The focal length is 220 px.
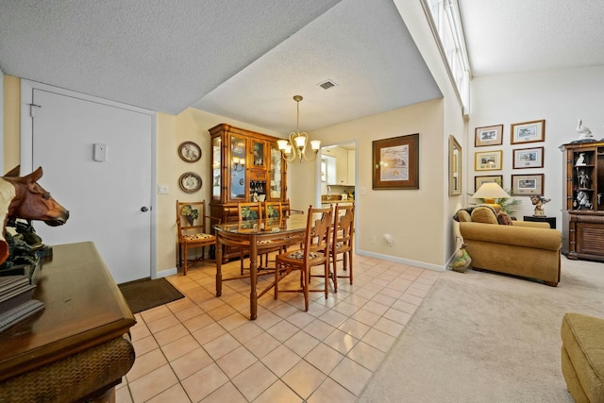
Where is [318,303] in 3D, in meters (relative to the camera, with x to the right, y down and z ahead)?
(0.16, 1.00, 2.14)

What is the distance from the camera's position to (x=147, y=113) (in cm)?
273

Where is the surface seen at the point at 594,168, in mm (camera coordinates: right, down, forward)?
(4652, -526, 3475)

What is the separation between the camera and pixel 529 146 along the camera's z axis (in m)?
4.27

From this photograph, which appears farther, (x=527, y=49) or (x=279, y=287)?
(x=527, y=49)

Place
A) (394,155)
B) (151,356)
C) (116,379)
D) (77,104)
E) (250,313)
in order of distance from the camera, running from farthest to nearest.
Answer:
(394,155) > (77,104) > (250,313) > (151,356) > (116,379)

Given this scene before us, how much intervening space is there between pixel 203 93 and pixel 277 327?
245cm

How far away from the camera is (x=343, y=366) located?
4.50 ft

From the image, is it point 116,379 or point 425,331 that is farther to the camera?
point 425,331

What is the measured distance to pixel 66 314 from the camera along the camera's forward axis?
1.90 ft

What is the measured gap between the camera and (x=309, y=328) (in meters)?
1.74

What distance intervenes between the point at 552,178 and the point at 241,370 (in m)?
5.99

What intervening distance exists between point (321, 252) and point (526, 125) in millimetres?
5045

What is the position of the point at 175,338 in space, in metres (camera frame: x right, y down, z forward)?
(-0.95, 1.03, 1.64)

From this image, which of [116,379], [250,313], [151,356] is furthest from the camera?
[250,313]

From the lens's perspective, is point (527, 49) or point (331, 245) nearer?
point (331, 245)

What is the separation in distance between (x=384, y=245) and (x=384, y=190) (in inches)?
35.4

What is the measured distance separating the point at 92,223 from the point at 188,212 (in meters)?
1.06

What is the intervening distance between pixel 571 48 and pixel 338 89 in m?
4.16

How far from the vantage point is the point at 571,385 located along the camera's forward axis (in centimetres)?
107

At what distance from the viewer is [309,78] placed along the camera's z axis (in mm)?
2422

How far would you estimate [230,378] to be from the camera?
1282mm

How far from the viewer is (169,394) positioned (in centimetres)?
119
